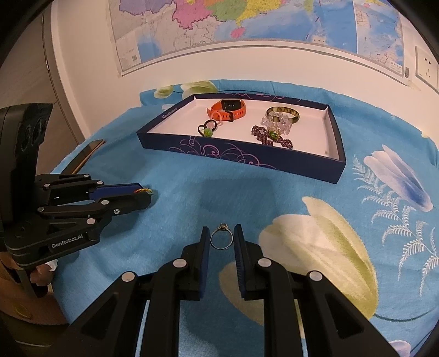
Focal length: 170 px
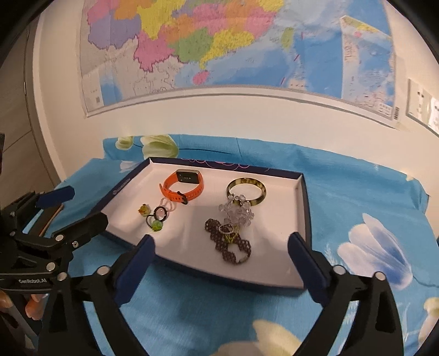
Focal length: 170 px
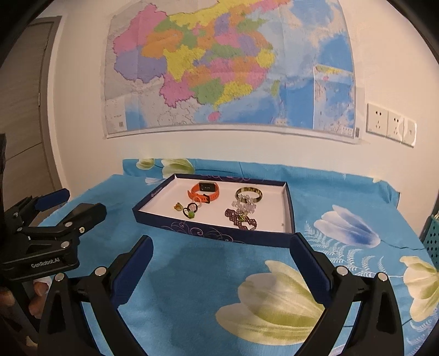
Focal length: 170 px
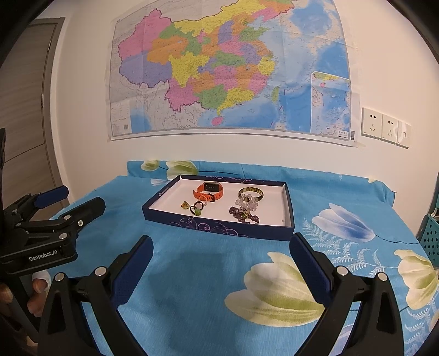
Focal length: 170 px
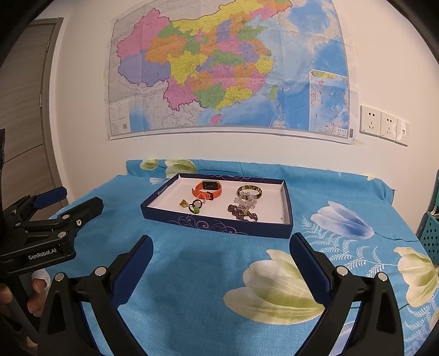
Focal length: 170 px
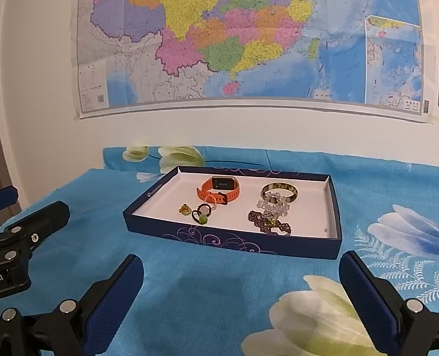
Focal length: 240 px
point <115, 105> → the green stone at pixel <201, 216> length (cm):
45
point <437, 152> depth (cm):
36
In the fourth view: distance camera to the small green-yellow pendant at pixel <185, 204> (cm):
37
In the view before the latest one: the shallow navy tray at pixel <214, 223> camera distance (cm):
29
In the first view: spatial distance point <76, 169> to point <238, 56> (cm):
45
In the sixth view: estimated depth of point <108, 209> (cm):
40
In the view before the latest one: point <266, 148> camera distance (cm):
47
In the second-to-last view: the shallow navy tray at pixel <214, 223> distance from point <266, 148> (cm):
30
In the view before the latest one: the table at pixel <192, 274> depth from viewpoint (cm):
21
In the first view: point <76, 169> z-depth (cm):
26
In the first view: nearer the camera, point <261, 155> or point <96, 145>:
point <261, 155>
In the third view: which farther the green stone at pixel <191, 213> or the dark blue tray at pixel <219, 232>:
green stone
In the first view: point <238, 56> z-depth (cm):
31
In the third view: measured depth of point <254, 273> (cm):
21
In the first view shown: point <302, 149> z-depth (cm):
20
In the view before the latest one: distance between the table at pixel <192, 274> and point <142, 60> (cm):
68
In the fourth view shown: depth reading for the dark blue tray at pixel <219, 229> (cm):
29
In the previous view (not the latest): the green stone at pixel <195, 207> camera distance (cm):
34
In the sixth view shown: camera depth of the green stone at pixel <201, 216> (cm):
34
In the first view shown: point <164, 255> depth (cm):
13
